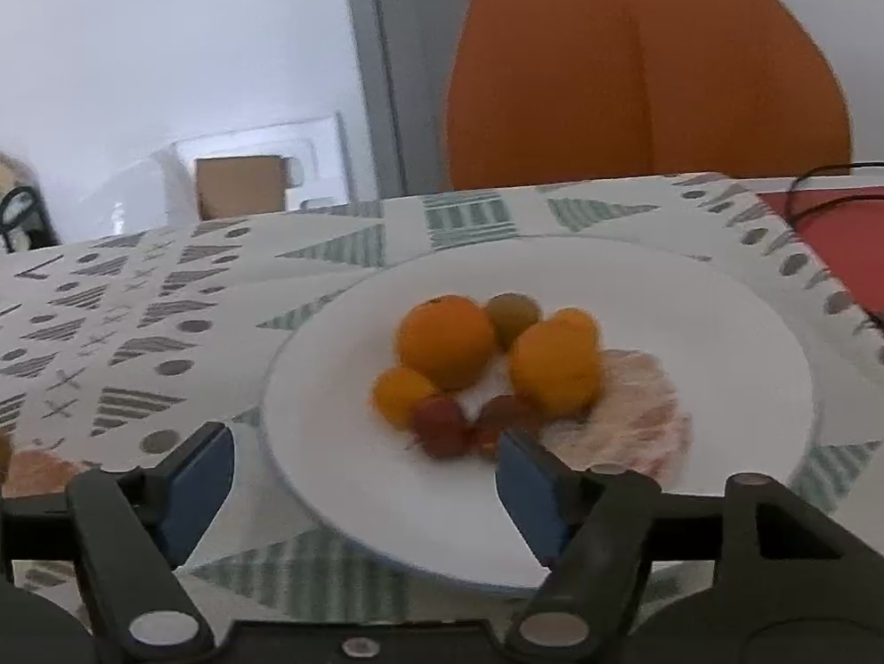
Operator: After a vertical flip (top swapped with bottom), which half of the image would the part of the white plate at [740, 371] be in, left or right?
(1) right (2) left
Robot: (1) right
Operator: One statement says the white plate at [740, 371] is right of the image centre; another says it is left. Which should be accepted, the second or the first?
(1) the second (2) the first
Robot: (2) the first
